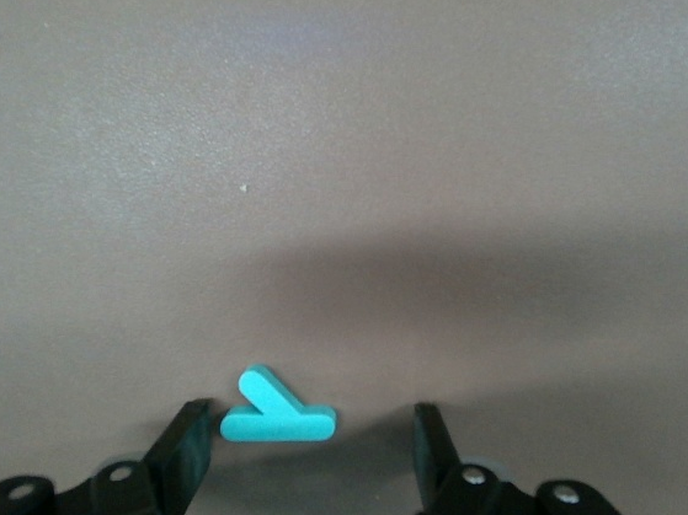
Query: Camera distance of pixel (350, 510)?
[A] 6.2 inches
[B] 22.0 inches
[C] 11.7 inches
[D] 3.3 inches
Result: A
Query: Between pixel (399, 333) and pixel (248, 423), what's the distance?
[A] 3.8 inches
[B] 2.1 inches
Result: B
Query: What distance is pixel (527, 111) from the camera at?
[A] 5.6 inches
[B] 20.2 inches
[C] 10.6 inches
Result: A
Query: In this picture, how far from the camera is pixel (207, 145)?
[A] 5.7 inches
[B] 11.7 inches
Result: A
